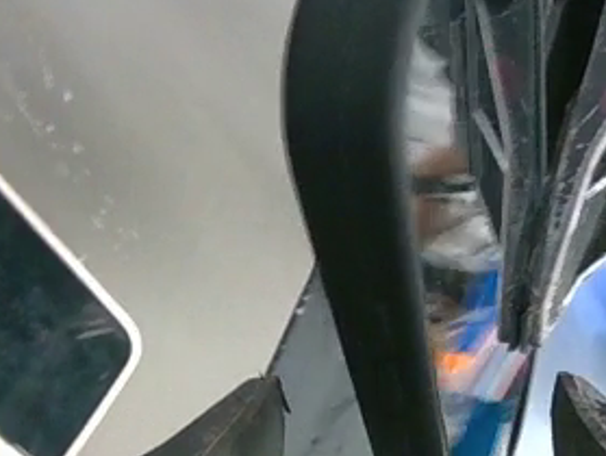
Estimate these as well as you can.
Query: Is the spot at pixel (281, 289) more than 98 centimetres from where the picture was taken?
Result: No
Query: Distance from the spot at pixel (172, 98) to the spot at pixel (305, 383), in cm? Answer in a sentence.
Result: As the crow flies, the spot at pixel (305, 383) to the spot at pixel (172, 98) is 15.9 centimetres.
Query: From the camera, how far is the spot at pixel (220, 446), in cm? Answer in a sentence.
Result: The estimated depth of the spot at pixel (220, 446) from the camera is 10.9 centimetres.
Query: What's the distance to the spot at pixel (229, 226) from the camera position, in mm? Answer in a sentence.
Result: In this image, the depth of the spot at pixel (229, 226) is roughly 436 millimetres.
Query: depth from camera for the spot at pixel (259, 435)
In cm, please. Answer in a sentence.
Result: The camera is separated from the spot at pixel (259, 435) by 12.5 centimetres.
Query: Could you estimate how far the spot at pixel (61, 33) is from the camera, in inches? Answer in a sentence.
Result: Measured from the camera, the spot at pixel (61, 33) is 15.2 inches away.
